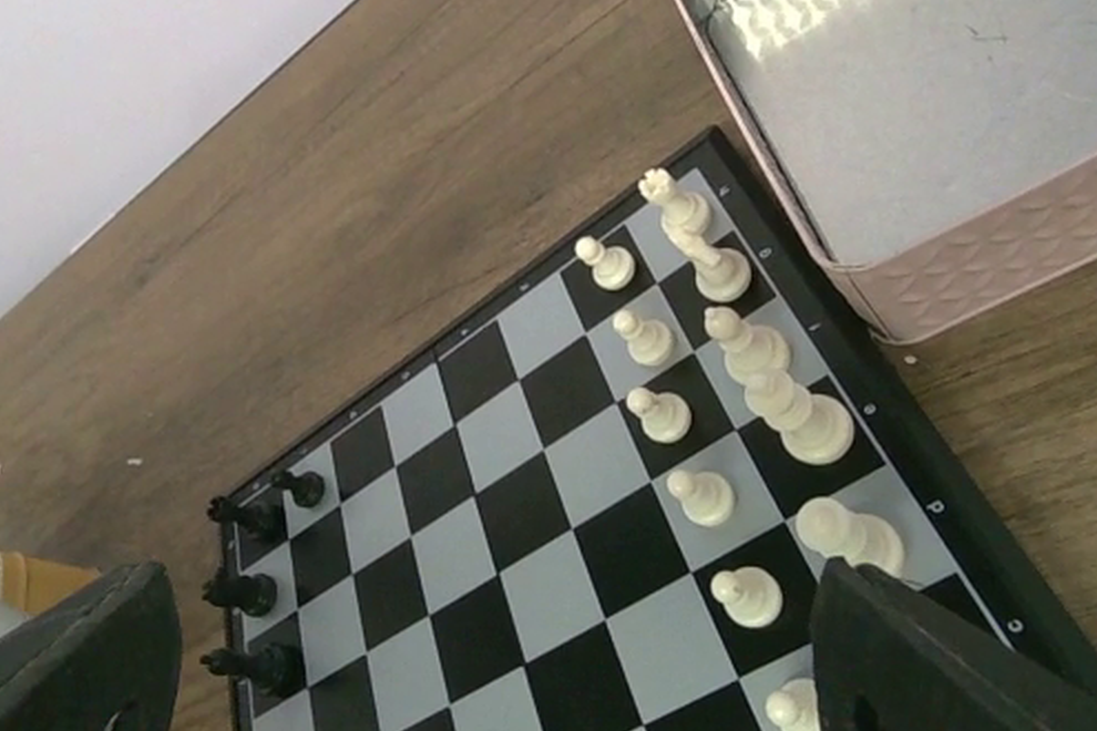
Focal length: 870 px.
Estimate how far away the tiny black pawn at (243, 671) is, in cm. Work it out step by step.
True size ≈ 3.6 cm
Edges: (209, 671), (302, 671)
Size in pixels = 302 − 209 = 93 px
Distance from the camera = focal length × true size / size in pixels = 870 × 3.6 / 93 = 33.7 cm
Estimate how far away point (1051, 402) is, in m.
0.228
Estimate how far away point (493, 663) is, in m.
0.283
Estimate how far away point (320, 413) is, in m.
0.415
